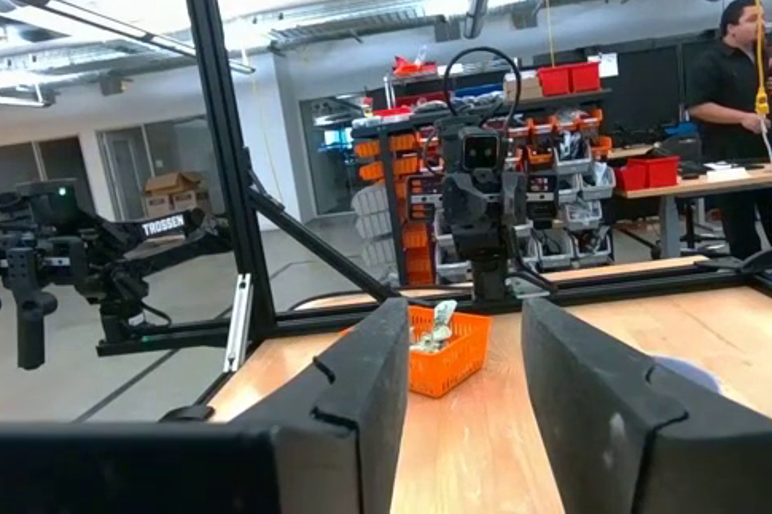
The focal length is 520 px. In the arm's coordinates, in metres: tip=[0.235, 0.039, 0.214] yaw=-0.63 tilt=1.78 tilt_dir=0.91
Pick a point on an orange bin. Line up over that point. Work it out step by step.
Orange bin: pixel (440, 369)
Spot straight below the gripper: below the picture
Gap right in the picture ≈ -0.012 m
Gap up in the picture ≈ 0.400 m
Picture right, in the arm's axes = (cos(yaw), sin(yaw)) = (cos(-0.63), sin(-0.63)) = (0.808, -0.589)
Picture up, in the arm's axes = (-sin(yaw), cos(yaw)) = (0.589, 0.808)
Move = gap right × picture right + gap up × picture up = -0.012 × (0.808, -0.589) + 0.400 × (0.589, 0.808) = (0.226, 0.330) m
New position = tip + move = (0.235, 0.039) + (0.226, 0.330) = (0.461, 0.369) m
Distance to move = √(0.226² + 0.330²) = 0.400 m
Lined up to begin with (within 0.02 m)? 0.400 ≥ 0.02, so no
